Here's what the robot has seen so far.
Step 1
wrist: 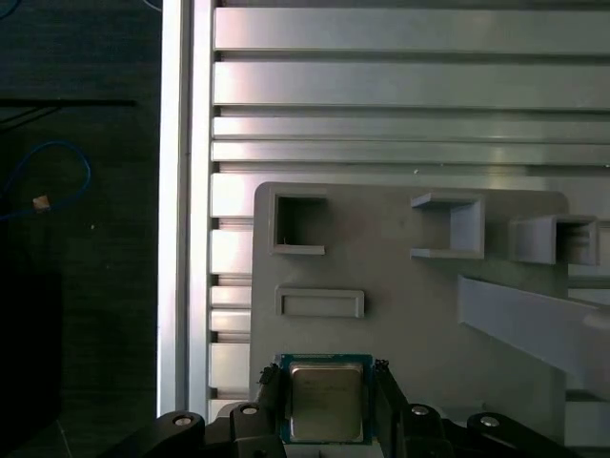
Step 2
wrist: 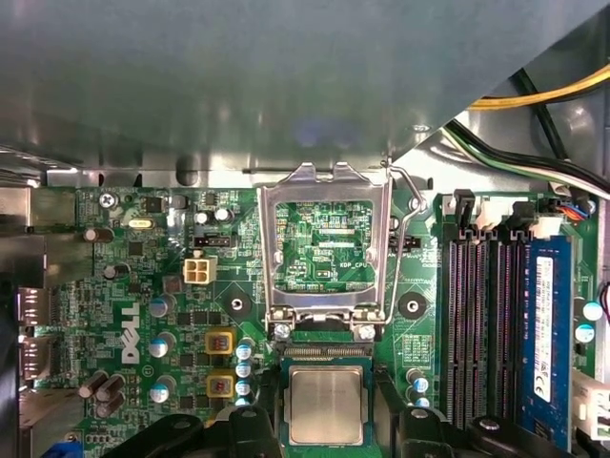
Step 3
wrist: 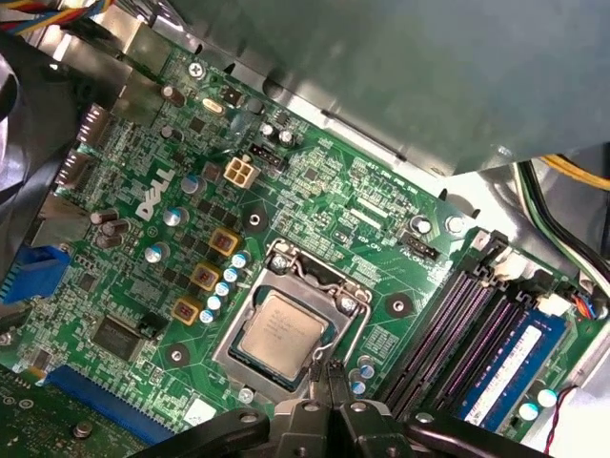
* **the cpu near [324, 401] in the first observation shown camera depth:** 147 millimetres
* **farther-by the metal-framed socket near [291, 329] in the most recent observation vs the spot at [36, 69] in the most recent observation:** 68 millimetres
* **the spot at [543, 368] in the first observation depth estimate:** 258 millimetres
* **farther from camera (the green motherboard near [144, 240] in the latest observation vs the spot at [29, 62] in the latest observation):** the green motherboard near [144, 240] in the latest observation
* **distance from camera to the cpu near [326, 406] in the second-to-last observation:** 152 millimetres
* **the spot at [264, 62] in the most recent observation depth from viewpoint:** 152 millimetres
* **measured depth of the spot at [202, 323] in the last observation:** 177 millimetres
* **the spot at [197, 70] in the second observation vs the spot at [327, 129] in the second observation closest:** the spot at [197, 70] in the second observation
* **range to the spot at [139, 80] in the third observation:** 148 millimetres
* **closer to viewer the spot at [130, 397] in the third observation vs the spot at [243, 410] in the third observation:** the spot at [243, 410] in the third observation
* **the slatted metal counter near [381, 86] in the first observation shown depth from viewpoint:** 267 millimetres
